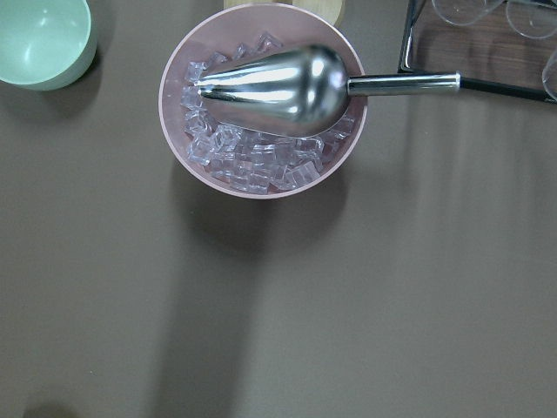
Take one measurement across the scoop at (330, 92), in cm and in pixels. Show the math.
Real size ≈ 7.2 cm
Endpoints: (319, 44), (337, 121)
Size in pixels = √((337 − 319)² + (121 − 44)²) = 79 px
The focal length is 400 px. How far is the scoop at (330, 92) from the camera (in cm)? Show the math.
Distance = focal length × real size / size in pixels = 400 × 7.2 / 79 = 36.5 cm
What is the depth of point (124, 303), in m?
0.442
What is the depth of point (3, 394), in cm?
42.8
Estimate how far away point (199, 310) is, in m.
0.438
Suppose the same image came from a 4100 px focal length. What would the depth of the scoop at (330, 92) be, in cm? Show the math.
Distance = focal length × real size / size in pixels = 4100 × 7.2 / 79 = 373.7 cm
